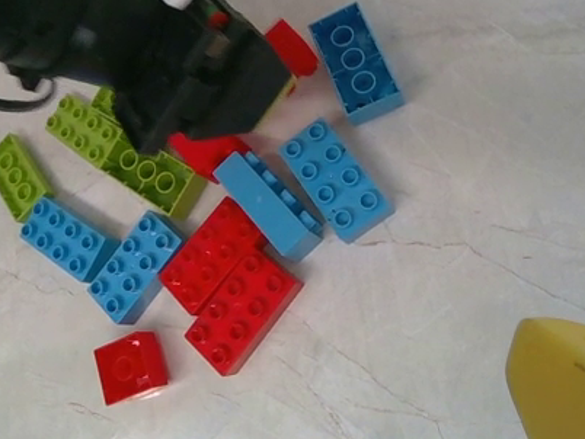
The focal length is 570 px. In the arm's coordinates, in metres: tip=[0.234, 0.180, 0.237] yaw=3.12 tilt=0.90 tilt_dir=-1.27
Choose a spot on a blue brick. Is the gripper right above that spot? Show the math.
Blue brick: pixel (127, 285)
Spot straight below the gripper: (391, 354)
Error right in the picture ≈ -0.144 m
Error up in the picture ≈ 0.041 m
Picture right, in the arm's axes = (cos(yaw), sin(yaw)) = (cos(3.12), sin(3.12)) = (-1.000, 0.022)
Picture up, in the arm's axes = (-sin(yaw), cos(yaw)) = (-0.022, -1.000)
Move = error right × picture right + error up × picture up = -0.144 × (-1.000, 0.022) + 0.041 × (-0.022, -1.000) = (0.143, -0.044) m
Goal = tip + move = (0.234, 0.180) + (0.143, -0.044) = (0.377, 0.136) m
Length of the move = √(0.143² + (-0.044)²) = 0.150 m
Lined up (within 0.02 m)? 0.150 ≥ 0.02, so no
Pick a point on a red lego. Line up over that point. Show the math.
Red lego: pixel (195, 272)
Spot straight below the gripper: (391, 354)
Error right in the picture ≈ -0.100 m
Error up in the picture ≈ 0.046 m
Picture right, in the arm's axes = (cos(yaw), sin(yaw)) = (cos(3.12), sin(3.12)) = (-1.000, 0.022)
Picture up, in the arm's axes = (-sin(yaw), cos(yaw)) = (-0.022, -1.000)
Move = error right × picture right + error up × picture up = -0.100 × (-1.000, 0.022) + 0.046 × (-0.022, -1.000) = (0.099, -0.048) m
Goal = tip + move = (0.234, 0.180) + (0.099, -0.048) = (0.333, 0.132) m
Length of the move = √(0.099² + (-0.048)²) = 0.110 m
Lined up before the move (within 0.02 m)? 0.110 ≥ 0.02, so no
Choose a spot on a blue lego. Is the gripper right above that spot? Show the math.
Blue lego: pixel (288, 227)
Spot straight below the gripper: (391, 354)
Error right in the picture ≈ -0.040 m
Error up in the picture ≈ 0.063 m
Picture right, in the arm's axes = (cos(yaw), sin(yaw)) = (cos(3.12), sin(3.12)) = (-1.000, 0.022)
Picture up, in the arm's axes = (-sin(yaw), cos(yaw)) = (-0.022, -1.000)
Move = error right × picture right + error up × picture up = -0.040 × (-1.000, 0.022) + 0.063 × (-0.022, -1.000) = (0.039, -0.064) m
Goal = tip + move = (0.234, 0.180) + (0.039, -0.064) = (0.273, 0.116) m
Length of the move = √(0.039² + (-0.064)²) = 0.075 m
Lined up (within 0.02 m)? 0.075 ≥ 0.02, so no
